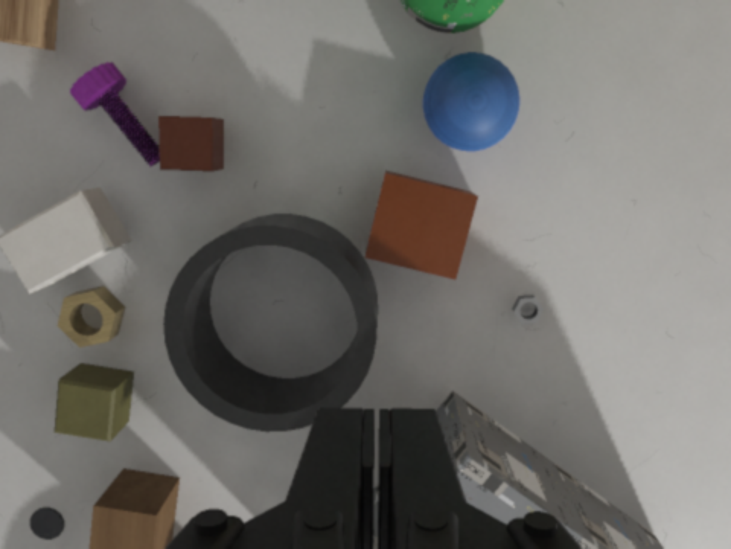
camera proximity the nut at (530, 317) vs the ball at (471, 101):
ball
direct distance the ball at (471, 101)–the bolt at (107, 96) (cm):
16.4
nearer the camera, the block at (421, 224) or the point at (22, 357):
block at (421, 224)
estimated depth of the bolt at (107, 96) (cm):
32.1
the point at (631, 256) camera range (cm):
34.3
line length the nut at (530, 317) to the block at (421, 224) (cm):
7.8
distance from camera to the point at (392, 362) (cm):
35.7
